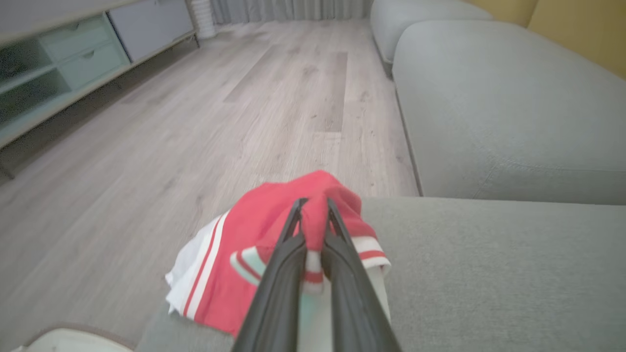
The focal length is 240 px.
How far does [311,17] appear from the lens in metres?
2.944

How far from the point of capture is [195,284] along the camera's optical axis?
0.242 m

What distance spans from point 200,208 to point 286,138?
1.597ft

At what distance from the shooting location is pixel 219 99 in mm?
1447

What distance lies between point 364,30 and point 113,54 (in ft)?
7.182

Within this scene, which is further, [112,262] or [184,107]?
[184,107]

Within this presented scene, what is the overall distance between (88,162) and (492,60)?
5.361ft

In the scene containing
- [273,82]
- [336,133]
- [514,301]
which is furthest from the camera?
[273,82]

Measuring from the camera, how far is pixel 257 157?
1.020 meters

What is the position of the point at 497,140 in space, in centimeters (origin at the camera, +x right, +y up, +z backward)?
(35.4, 8.9, -45.1)

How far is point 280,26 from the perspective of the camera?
2.806 metres

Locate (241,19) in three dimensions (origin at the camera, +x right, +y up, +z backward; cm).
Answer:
(-94.1, 219.8, -307.7)

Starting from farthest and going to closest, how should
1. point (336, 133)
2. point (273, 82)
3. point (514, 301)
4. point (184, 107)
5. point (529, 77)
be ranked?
point (273, 82), point (184, 107), point (336, 133), point (529, 77), point (514, 301)

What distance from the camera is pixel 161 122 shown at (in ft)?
4.241

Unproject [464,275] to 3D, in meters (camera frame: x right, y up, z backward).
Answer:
(0.152, -0.089, -0.236)

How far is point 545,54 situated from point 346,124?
73.1cm

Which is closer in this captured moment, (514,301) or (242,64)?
(514,301)

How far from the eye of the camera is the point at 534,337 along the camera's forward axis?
0.190m

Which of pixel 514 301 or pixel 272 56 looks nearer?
pixel 514 301

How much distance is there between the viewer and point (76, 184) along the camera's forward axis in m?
0.968

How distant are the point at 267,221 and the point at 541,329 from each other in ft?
0.877

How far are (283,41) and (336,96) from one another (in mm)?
1346

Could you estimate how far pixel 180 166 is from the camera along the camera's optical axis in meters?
1.003
